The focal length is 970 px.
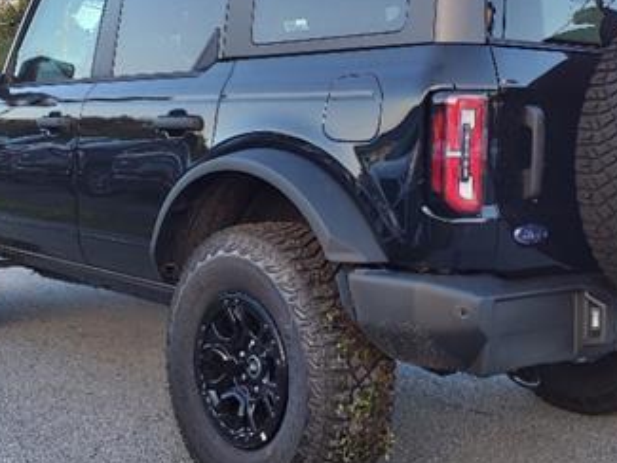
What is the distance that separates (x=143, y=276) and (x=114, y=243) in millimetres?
202

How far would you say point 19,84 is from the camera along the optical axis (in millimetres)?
4831

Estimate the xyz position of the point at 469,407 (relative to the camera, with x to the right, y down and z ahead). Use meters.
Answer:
(0.70, 0.76, 4.26)

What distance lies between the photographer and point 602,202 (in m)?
2.76

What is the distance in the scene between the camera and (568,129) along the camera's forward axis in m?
2.92

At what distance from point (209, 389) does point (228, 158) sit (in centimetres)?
78

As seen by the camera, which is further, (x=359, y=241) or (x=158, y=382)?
(x=158, y=382)

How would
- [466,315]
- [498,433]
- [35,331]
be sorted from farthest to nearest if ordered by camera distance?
[35,331] > [498,433] > [466,315]

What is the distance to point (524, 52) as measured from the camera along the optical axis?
2879mm

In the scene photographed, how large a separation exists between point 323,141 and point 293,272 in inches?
16.4

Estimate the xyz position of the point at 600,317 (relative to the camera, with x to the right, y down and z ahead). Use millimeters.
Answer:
(878, 258, 2926)

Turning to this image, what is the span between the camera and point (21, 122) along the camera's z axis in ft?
15.2

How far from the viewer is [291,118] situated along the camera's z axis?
10.2ft

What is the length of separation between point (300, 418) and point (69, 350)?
2.63m

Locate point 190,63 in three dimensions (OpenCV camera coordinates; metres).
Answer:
(-0.46, -0.66, 3.77)

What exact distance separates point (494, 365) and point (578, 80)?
927 millimetres

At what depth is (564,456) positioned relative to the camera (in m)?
3.68

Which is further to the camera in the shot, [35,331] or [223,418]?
[35,331]

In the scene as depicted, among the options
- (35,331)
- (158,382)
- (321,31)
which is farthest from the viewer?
(35,331)

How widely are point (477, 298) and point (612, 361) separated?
154cm

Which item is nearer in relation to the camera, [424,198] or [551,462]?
[424,198]

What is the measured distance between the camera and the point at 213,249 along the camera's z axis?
328 cm

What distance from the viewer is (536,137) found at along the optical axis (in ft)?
9.19
